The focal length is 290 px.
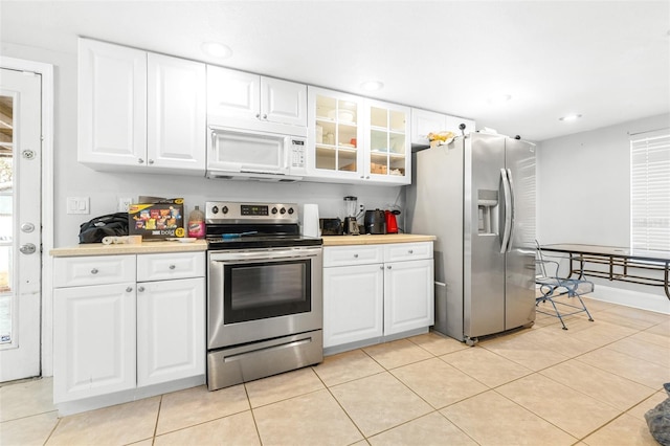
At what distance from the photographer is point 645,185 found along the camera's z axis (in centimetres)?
355

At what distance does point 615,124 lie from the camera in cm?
379

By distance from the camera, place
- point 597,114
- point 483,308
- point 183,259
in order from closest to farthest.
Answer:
1. point 183,259
2. point 483,308
3. point 597,114

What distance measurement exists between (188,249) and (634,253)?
429 centimetres

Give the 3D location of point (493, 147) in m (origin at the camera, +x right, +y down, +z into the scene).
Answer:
(1.45, -0.70, 2.65)

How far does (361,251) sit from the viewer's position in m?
2.44

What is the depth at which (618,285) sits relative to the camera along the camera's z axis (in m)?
3.80

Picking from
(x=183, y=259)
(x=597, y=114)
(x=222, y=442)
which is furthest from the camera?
(x=597, y=114)

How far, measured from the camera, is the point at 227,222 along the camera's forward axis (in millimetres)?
2385

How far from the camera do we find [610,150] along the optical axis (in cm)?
385

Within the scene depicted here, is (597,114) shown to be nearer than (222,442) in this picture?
No

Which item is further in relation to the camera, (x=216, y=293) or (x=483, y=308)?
(x=483, y=308)

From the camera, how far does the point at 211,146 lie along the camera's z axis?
87.7 inches

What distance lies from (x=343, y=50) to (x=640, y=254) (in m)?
3.55

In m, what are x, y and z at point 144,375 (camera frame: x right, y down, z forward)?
(-1.15, 0.92, 1.75)

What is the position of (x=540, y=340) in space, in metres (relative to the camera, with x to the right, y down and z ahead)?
(1.90, 1.09, 2.67)

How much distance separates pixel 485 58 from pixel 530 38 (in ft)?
0.99

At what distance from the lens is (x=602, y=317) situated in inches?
129

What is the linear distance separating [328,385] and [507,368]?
4.46 ft

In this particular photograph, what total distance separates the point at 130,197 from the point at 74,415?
4.78 feet

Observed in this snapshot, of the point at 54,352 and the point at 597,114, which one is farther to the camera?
the point at 597,114

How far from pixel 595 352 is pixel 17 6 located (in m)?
4.71

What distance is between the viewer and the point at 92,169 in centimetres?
219
